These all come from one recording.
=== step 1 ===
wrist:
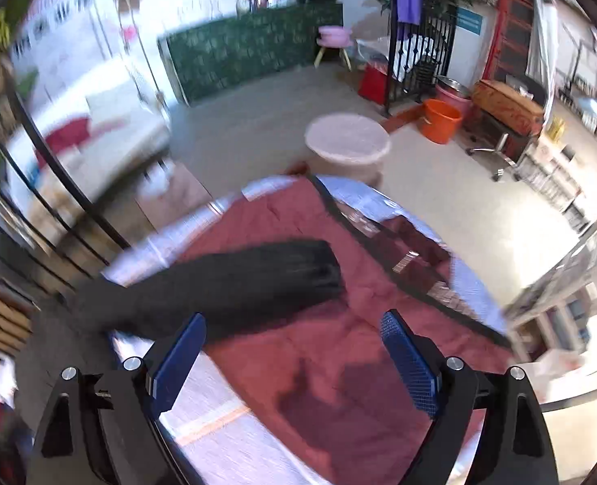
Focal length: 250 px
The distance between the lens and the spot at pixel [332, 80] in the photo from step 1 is 1.97 m.
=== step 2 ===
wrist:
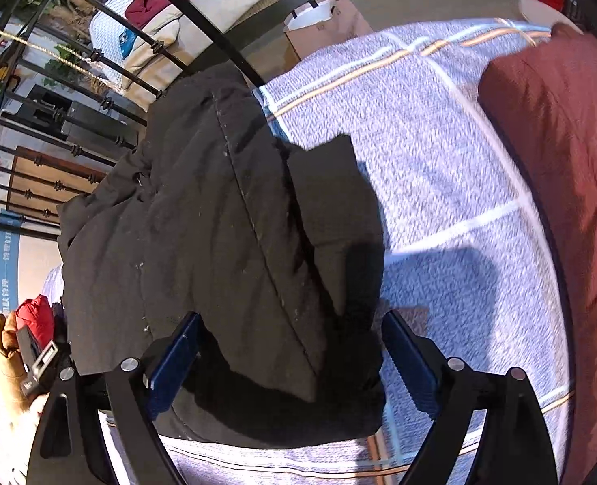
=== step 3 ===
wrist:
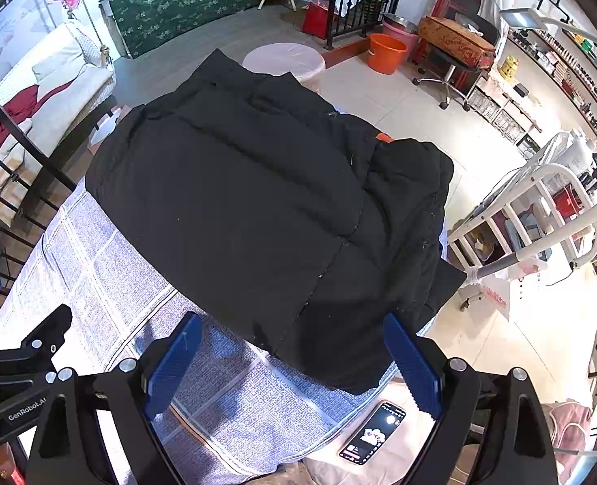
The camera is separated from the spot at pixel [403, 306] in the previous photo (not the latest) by 0.15 m.
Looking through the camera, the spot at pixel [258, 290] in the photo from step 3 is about 0.20 m away.
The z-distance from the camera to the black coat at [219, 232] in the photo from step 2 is 0.14 m.
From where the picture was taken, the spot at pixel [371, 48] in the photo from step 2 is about 0.18 m away.
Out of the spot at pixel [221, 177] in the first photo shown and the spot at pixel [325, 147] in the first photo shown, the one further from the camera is the spot at pixel [221, 177] in the first photo shown.
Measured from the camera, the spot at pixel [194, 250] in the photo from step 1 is 0.44 m away.
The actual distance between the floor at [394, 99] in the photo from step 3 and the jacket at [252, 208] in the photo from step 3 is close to 1.67 m.
